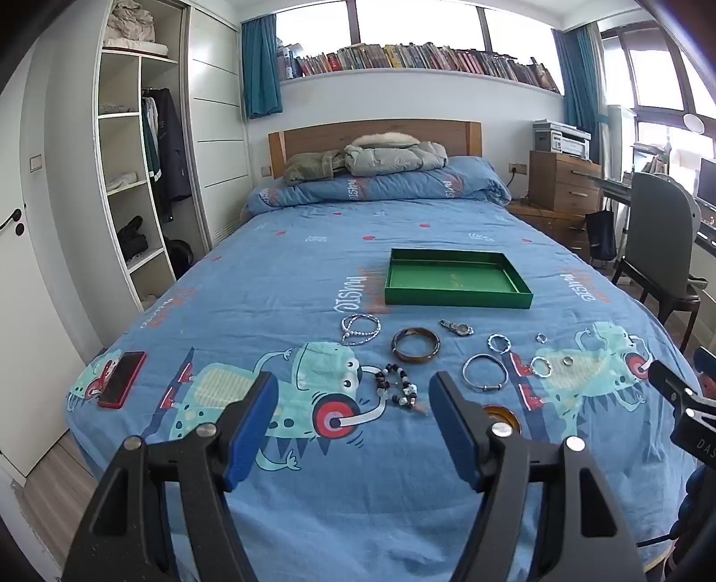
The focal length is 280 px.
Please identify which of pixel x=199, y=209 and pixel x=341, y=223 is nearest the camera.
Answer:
pixel x=341, y=223
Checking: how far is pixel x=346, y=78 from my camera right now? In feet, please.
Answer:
5.0 feet
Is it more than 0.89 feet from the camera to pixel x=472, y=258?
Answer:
yep
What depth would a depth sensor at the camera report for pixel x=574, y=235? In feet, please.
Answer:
5.0 feet
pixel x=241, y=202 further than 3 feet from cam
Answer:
yep
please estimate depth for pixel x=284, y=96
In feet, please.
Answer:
5.3 feet
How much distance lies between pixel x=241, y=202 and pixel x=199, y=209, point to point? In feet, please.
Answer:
1.6 feet
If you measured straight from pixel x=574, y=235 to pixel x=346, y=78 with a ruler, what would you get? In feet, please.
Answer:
6.7 feet
